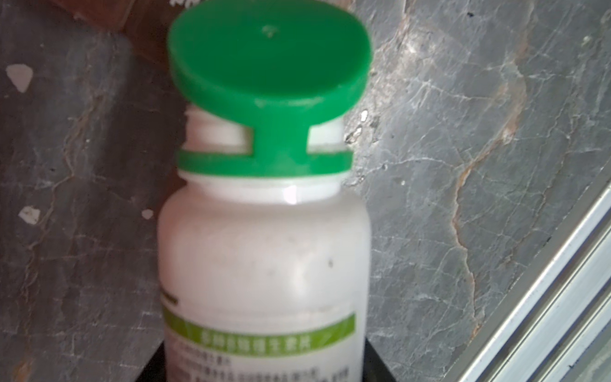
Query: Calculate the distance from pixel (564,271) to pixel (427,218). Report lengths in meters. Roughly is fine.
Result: Around 0.09 m.
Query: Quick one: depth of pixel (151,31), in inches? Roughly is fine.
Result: 3 in, roughly.
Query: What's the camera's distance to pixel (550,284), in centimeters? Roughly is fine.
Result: Roughly 18 cm.
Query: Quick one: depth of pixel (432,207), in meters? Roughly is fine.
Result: 0.15 m, roughly.
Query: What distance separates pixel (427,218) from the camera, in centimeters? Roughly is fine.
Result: Roughly 15 cm from the viewpoint.
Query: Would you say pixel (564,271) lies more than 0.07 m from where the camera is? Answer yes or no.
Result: yes
